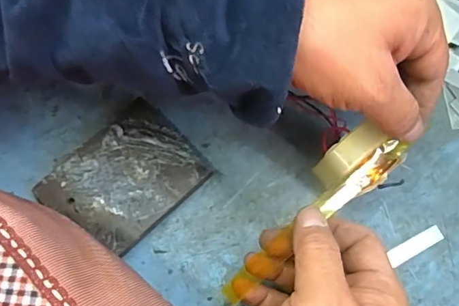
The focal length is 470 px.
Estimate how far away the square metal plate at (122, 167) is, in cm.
34.6
